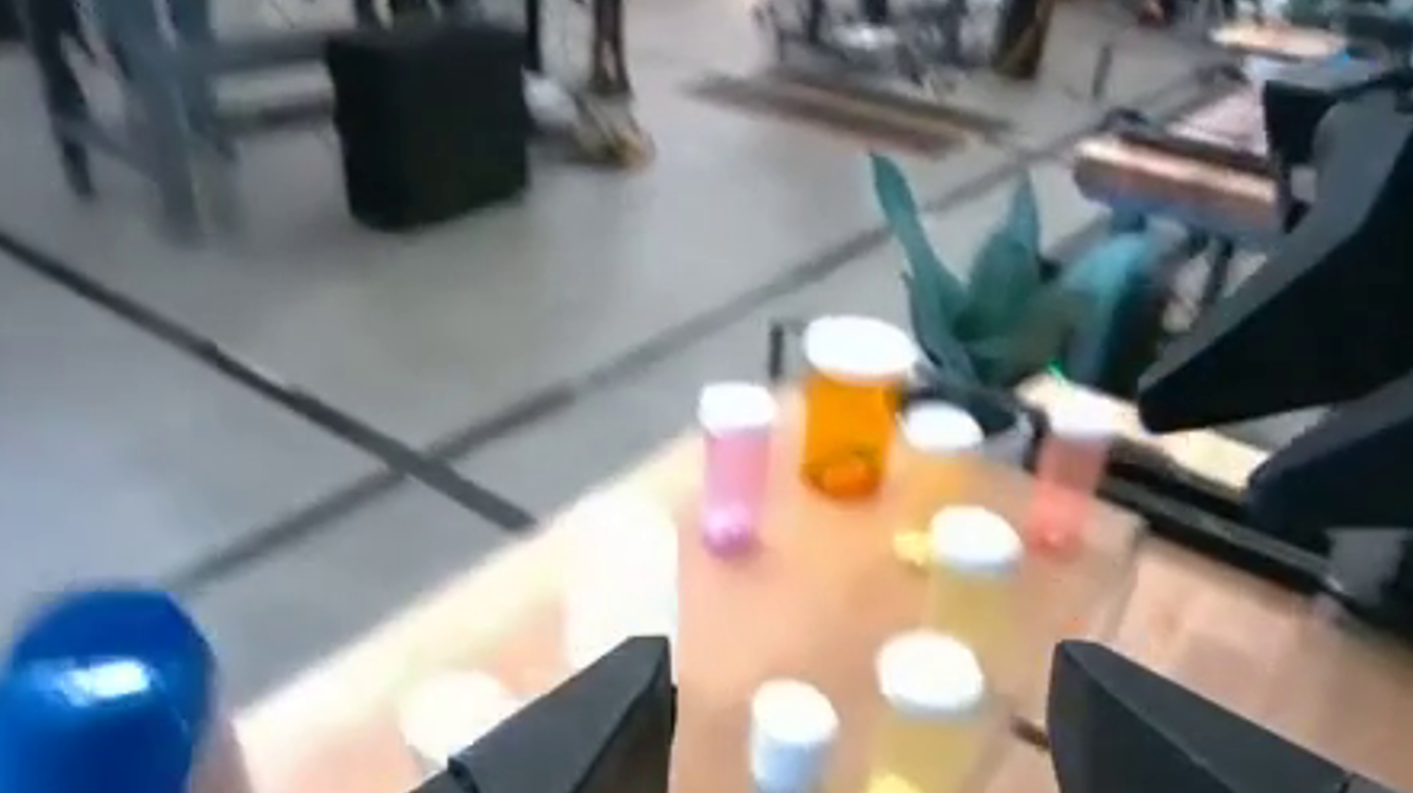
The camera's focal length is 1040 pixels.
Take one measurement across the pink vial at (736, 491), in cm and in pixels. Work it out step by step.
Actual span ≈ 6.8 cm
Edge pixels: (736, 385), (736, 551)
Span in pixels = 551 - 385 = 166 px
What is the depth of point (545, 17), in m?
4.331
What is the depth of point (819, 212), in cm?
389.1
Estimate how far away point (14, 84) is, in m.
4.132
